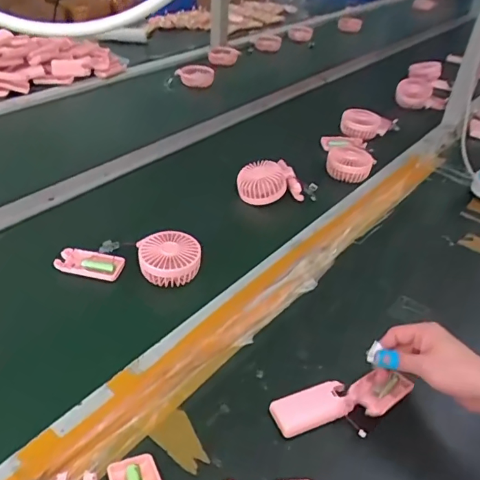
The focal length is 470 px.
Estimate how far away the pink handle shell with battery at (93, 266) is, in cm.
69.7
